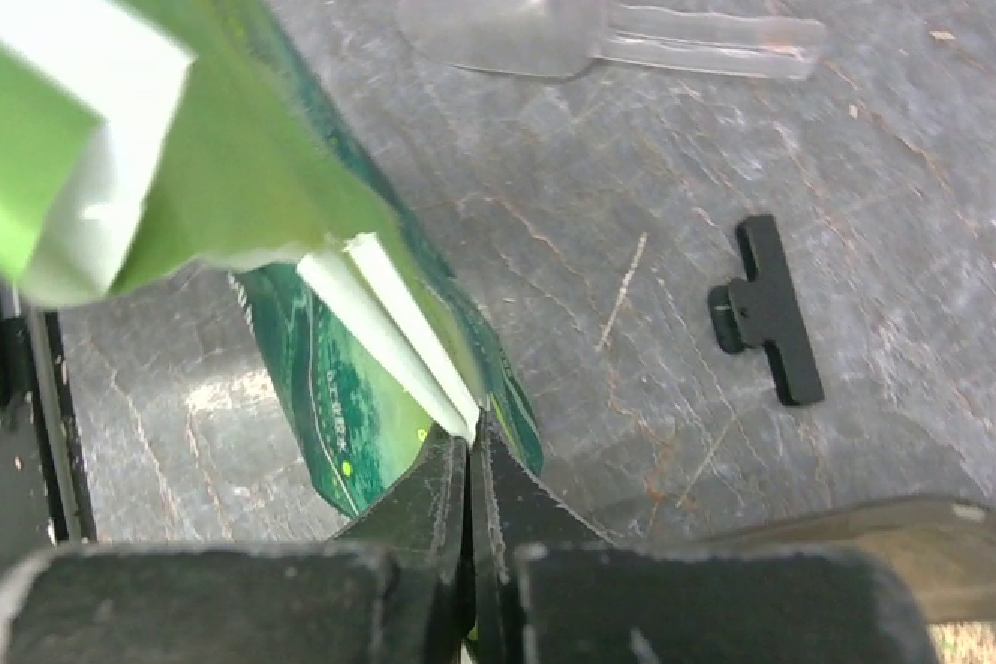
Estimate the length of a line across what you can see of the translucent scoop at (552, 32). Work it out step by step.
True size: about 23.9 cm
Opposite edges: (403, 31), (825, 34)
Apparent size = sqrt((825 - 403)^2 + (34 - 31)^2) = 422 px
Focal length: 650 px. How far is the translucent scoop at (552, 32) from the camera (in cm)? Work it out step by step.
Distance = focal length * true size / apparent size = 650 * 23.9 / 422 = 36.8 cm
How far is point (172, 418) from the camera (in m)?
0.357
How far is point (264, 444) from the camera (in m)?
0.351
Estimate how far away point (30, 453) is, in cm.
36.0
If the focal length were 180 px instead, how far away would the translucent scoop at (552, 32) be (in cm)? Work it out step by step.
Distance = focal length * true size / apparent size = 180 * 23.9 / 422 = 10.2 cm
